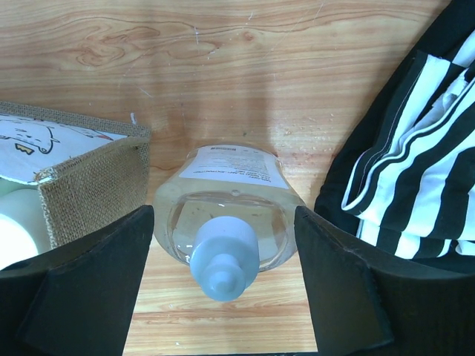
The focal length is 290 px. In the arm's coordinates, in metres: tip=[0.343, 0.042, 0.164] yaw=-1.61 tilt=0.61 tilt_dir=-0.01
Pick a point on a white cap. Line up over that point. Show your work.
White cap: pixel (225, 261)
Spot straight below the gripper: (222, 213)
Error right in the image: about 0.003 m
Error up in the image: about -0.006 m
Image right, in the arm's axes = (cos(yaw), sin(yaw)) = (cos(-1.61), sin(-1.61)) = (-0.039, -0.999)
Image up, in the arm's axes = (-sin(yaw), cos(yaw)) = (0.999, -0.039)
Move = error right * image right + error up * image up = 0.003 * (-0.039, -0.999) + (-0.006) * (0.999, -0.039) = (-0.006, -0.003) m
New position = tip + move = (0.343, 0.042) + (-0.006, -0.003) = (0.337, 0.039) m
Length of the move = sqrt((-0.006)^2 + (-0.003)^2) = 0.007 m
Already lined up (within 0.02 m)? 0.007 < 0.02, so yes
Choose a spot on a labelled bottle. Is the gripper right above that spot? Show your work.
Labelled bottle: pixel (225, 209)
Spot straight below the gripper: (222, 213)
Error right in the image: about 0.001 m
Error up in the image: about 0.003 m
Image right, in the arm's axes = (cos(yaw), sin(yaw)) = (cos(-1.61), sin(-1.61)) = (-0.039, -0.999)
Image up, in the arm's axes = (-sin(yaw), cos(yaw)) = (0.999, -0.039)
Move = error right * image right + error up * image up = 0.001 * (-0.039, -0.999) + 0.003 * (0.999, -0.039) = (0.003, -0.001) m
New position = tip + move = (0.343, 0.042) + (0.003, -0.001) = (0.346, 0.041) m
Length of the move = sqrt(0.003^2 + (-0.001)^2) = 0.003 m
Lined up (within 0.02 m)? 0.003 < 0.02, so yes
